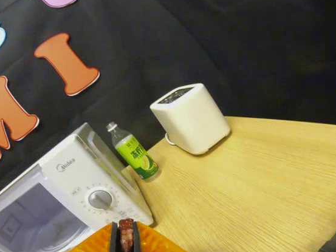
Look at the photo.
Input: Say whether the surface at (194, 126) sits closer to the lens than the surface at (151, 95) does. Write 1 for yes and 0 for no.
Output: 1
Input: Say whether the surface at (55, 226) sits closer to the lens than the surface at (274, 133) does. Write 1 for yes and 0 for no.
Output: 0
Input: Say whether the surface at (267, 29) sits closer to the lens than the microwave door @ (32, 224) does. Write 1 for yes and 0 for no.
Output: 0
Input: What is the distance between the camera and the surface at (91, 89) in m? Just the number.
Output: 0.681
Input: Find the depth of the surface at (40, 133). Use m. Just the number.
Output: 0.619
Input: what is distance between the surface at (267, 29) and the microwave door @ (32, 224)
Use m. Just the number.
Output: 1.123
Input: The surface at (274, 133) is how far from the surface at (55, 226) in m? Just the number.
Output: 0.639
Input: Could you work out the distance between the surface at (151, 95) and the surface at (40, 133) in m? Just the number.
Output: 0.470
